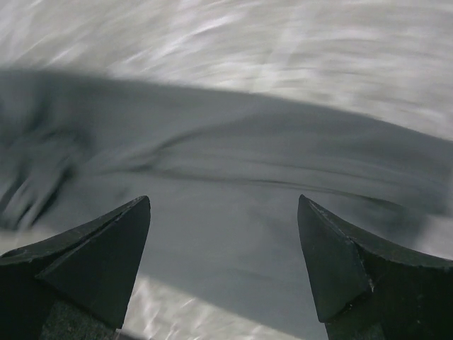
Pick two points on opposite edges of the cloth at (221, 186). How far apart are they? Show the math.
Actual size ≈ 21.2 cm
Opposite edges: (202, 297), (238, 93)
Size in pixels = √((238 − 202)² + (297 − 93)²) = 207 px
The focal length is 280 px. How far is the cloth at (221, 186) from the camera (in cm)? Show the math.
Depth = focal length × actual size / size in pixels = 280 × 21.2 / 207 = 28.7 cm
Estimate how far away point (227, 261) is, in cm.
28.1
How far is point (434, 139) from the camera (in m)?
0.227
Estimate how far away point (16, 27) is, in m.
0.330
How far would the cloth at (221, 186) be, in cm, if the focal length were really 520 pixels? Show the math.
Depth = focal length × actual size / size in pixels = 520 × 21.2 / 207 = 53.3 cm
